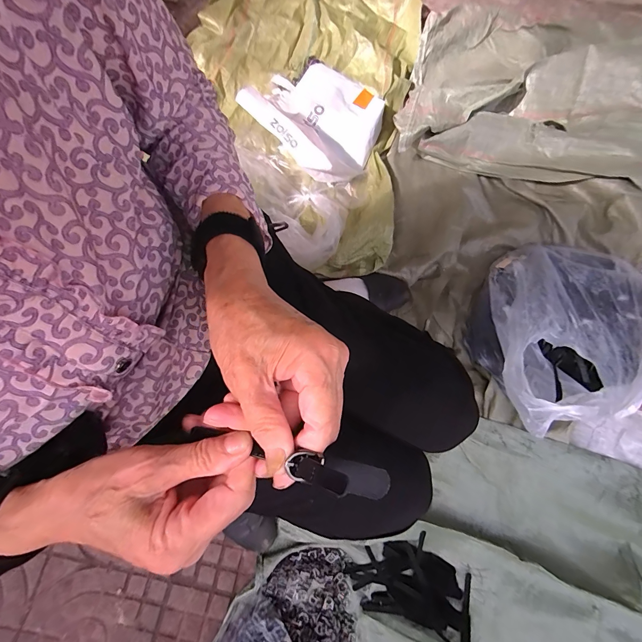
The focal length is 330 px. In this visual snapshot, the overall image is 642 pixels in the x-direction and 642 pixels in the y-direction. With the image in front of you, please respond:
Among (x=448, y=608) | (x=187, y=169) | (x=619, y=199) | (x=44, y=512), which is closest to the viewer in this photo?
(x=44, y=512)

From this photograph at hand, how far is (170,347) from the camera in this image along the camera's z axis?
272mm

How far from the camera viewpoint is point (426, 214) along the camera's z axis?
79.3cm

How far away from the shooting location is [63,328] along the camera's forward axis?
0.635 ft

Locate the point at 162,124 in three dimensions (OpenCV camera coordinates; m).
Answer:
(-0.126, -0.155, 0.260)

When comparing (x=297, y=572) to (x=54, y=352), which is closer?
(x=54, y=352)

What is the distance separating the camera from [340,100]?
804mm

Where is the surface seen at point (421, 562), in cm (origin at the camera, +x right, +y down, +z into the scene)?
(19.3, 46.4, 63.1)

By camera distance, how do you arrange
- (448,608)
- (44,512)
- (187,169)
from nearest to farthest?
(44,512) → (187,169) → (448,608)

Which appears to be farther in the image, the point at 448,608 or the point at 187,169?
the point at 448,608

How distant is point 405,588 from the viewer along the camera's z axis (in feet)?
2.019

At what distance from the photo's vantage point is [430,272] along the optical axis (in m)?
0.773

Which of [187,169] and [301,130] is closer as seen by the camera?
[187,169]

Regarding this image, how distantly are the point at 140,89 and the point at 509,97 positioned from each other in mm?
985

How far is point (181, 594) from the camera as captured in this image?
636 mm

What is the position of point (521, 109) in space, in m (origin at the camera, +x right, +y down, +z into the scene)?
(0.522, -0.549, 0.855)

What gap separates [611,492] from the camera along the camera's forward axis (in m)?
0.630

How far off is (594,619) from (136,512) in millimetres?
869

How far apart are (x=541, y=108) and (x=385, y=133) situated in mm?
407

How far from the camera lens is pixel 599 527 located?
24.58 inches

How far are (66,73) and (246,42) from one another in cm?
96.6

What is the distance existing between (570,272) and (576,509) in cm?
45.4

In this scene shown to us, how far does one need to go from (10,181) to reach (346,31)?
105.9 centimetres
